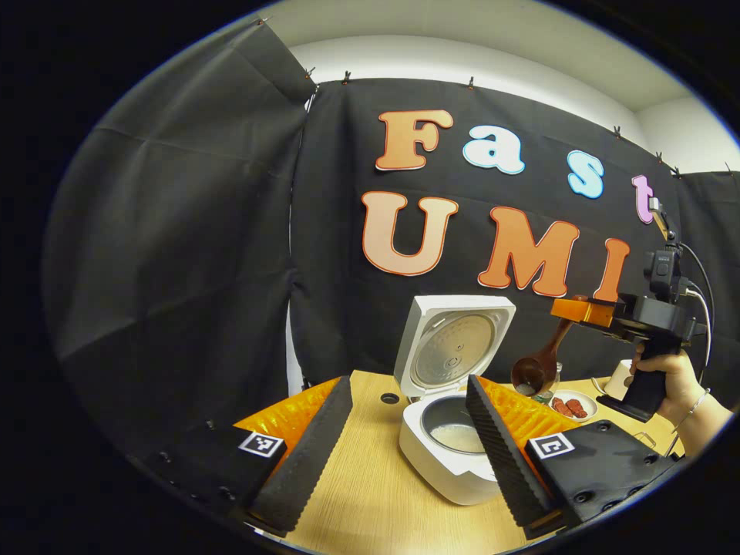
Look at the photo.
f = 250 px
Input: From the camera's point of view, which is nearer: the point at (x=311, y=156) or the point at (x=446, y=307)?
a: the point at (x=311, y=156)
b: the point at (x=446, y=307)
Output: b: the point at (x=446, y=307)
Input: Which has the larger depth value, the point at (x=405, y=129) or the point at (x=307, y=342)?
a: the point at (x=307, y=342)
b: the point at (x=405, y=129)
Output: a: the point at (x=307, y=342)
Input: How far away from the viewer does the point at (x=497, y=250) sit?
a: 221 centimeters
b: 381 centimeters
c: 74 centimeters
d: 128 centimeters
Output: c: 74 centimeters
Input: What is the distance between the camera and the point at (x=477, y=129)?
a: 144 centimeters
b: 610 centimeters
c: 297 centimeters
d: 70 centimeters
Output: d: 70 centimeters
